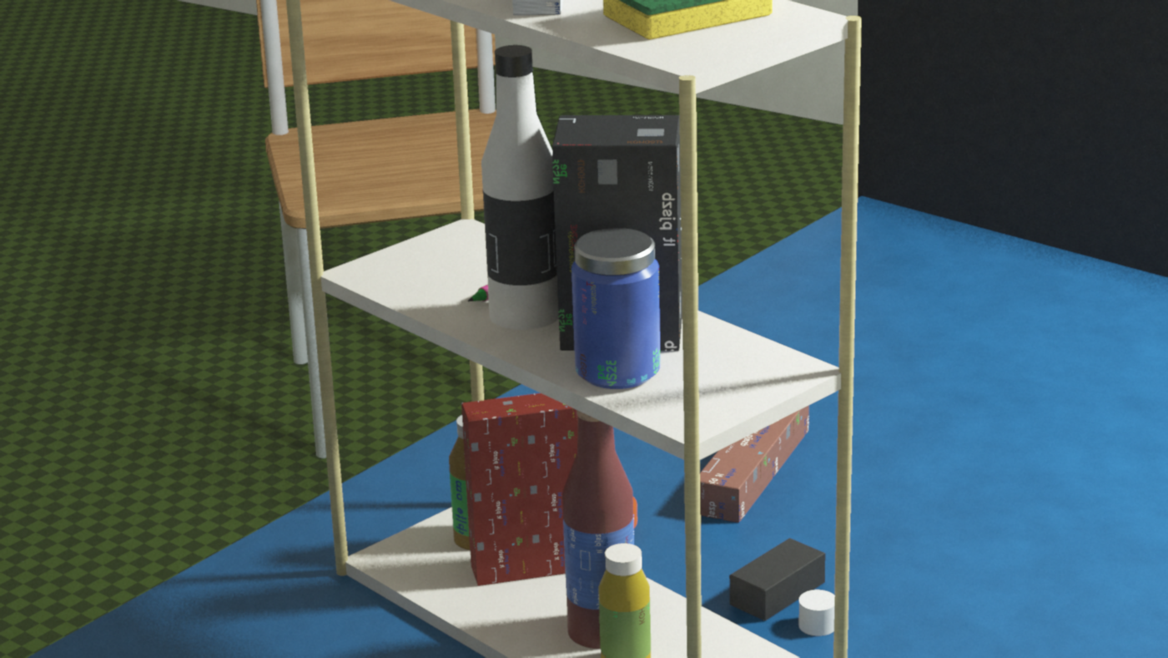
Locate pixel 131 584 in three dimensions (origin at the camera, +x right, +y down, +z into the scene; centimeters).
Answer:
(-71.9, 40.5, 372.3)

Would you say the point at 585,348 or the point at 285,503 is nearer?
the point at 585,348

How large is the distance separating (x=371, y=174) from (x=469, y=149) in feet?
6.34

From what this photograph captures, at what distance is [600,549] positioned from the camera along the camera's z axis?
1982mm

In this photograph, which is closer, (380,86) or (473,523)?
(473,523)

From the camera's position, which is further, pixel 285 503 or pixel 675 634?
pixel 285 503

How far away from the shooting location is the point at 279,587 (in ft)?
7.08

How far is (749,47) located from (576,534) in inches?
19.81

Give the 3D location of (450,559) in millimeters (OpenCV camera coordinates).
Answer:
(-123, 213, 2168)

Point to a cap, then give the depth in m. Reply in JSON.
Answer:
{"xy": [817, 613], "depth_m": 2.048}

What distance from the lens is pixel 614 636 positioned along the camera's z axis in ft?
6.46

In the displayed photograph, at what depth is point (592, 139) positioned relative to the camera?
6.004ft

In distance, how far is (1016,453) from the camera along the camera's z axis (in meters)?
2.35

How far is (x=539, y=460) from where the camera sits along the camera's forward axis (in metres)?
2.08

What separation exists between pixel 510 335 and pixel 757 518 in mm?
429

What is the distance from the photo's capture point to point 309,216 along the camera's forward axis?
2018 millimetres

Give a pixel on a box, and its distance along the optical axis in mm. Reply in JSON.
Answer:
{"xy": [619, 194], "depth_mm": 1833}

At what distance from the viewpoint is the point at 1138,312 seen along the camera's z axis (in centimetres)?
263.0

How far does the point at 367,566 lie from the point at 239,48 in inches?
162.14
